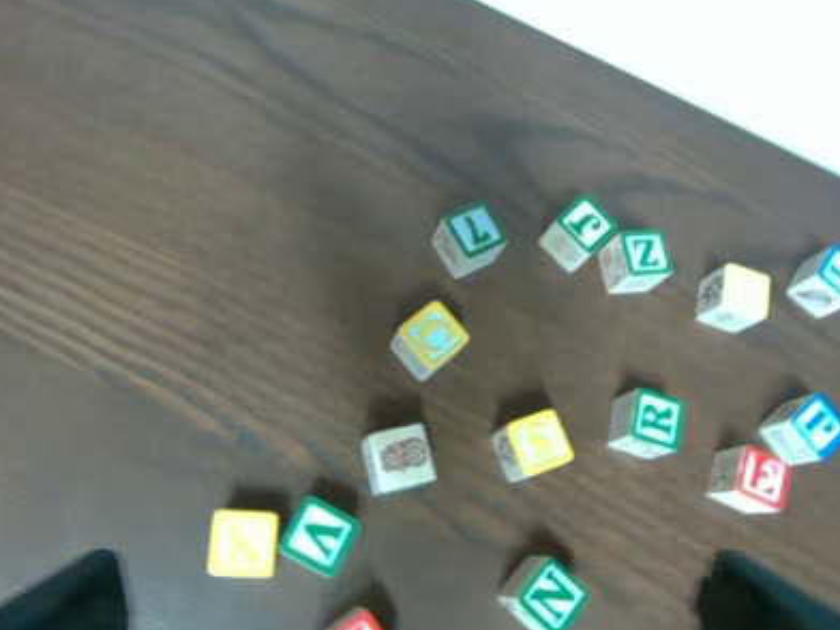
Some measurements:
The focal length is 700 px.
So is the green block at (324, 528) left of the fingers, or right of them?
left
Looking at this photo, what's the depth of the green block at (324, 528) in cm?
34.2 cm
